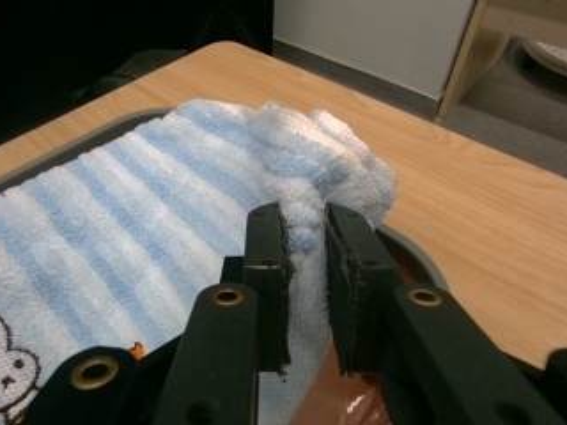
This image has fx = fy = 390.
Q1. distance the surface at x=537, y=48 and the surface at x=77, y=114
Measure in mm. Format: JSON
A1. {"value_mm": 1683}

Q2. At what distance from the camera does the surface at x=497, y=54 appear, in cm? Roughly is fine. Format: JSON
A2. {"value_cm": 151}

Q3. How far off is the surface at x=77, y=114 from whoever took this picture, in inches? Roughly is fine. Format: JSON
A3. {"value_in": 14}

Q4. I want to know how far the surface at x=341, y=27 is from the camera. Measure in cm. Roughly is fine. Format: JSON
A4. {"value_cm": 133}

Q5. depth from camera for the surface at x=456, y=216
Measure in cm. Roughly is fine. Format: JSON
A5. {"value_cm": 28}

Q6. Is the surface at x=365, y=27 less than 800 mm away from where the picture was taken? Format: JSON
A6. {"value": false}

